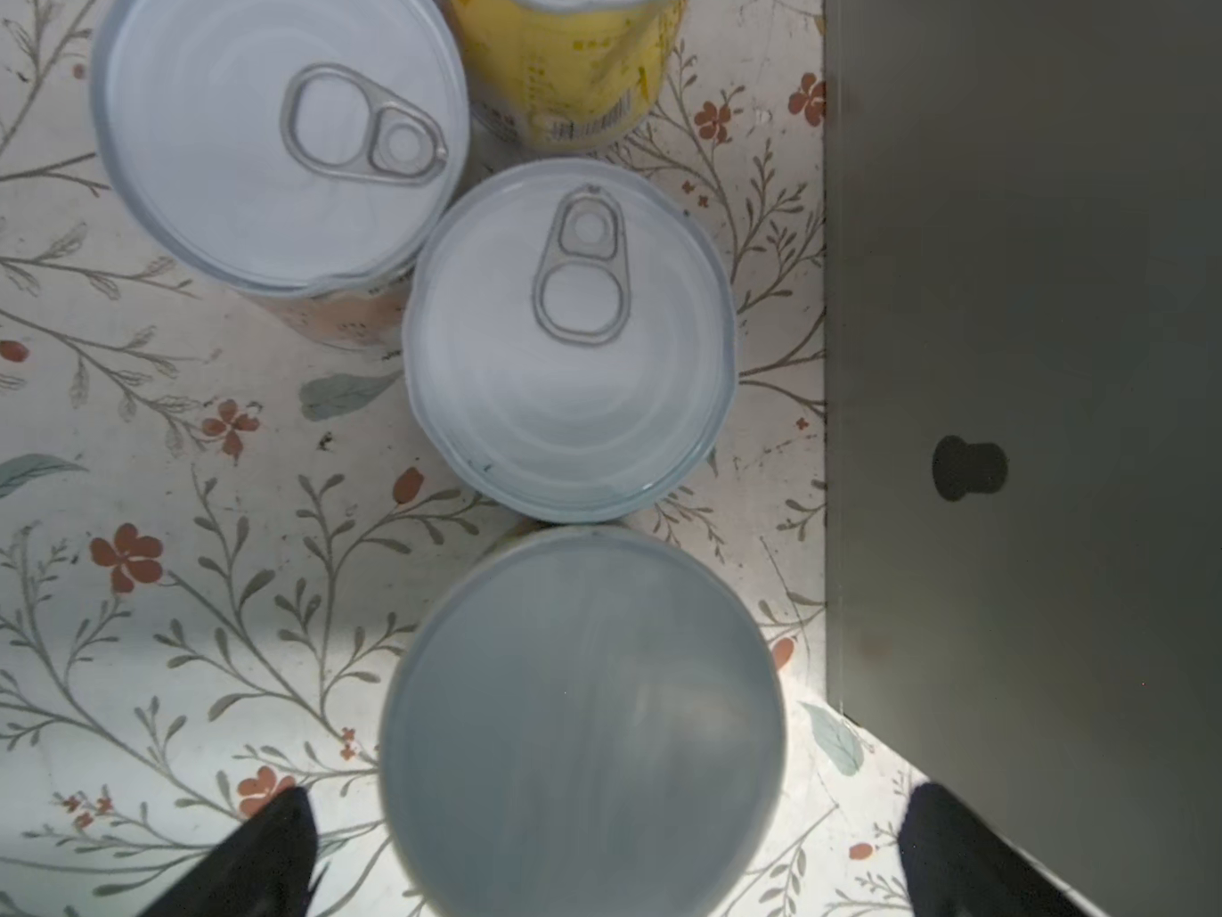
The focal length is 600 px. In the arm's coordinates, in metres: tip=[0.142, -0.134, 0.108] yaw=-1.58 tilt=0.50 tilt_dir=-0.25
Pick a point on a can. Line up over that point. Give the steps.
Can: pixel (278, 77)
Spot straight below the gripper: (592, 779)
Gap right in the picture ≈ -0.063 m
Gap up in the picture ≈ 0.130 m
Picture right, in the arm's axes = (cos(yaw), sin(yaw)) = (cos(-1.58), sin(-1.58)) = (-0.009, -1.000)
Picture up, in the arm's axes = (-sin(yaw), cos(yaw)) = (1.000, -0.009)
Move = gap right · picture right + gap up · picture up = -0.063 · (-0.009, -1.000) + 0.130 · (1.000, -0.009) = (0.131, 0.062) m
Goal = tip + move = (0.142, -0.134) + (0.131, 0.062) = (0.273, -0.072) m
Length of the move = √(0.131² + 0.062²) = 0.145 m
Already lined up (within 0.02 m)? 0.145 ≥ 0.02, so no
